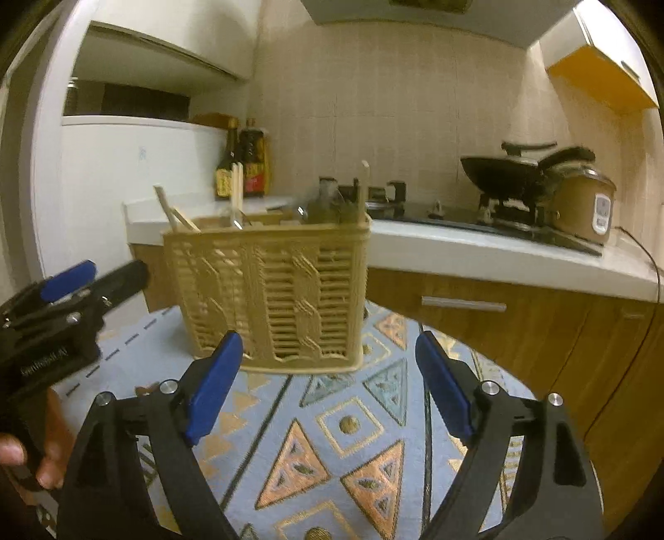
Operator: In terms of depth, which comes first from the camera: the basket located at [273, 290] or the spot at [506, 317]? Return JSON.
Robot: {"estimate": "basket located at [273, 290]"}
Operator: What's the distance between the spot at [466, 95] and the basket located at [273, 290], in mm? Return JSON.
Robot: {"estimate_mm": 965}
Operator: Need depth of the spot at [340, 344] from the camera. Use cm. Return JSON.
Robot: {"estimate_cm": 22.7}
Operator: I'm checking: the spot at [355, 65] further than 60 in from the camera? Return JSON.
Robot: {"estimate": false}
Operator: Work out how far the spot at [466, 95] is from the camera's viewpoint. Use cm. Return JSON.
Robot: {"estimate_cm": 66.9}
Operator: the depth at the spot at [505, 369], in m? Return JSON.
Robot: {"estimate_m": 0.376}
